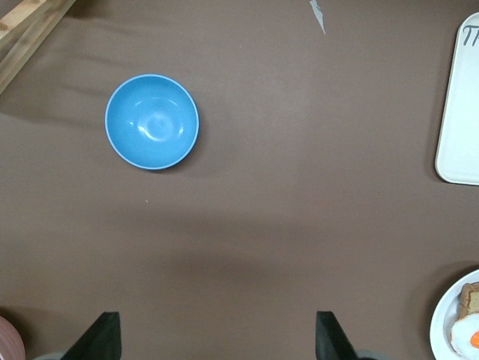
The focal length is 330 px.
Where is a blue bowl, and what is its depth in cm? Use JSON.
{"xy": [150, 116], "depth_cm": 50.9}
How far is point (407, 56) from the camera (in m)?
0.519
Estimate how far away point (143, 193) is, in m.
0.536
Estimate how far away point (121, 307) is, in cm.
56.0
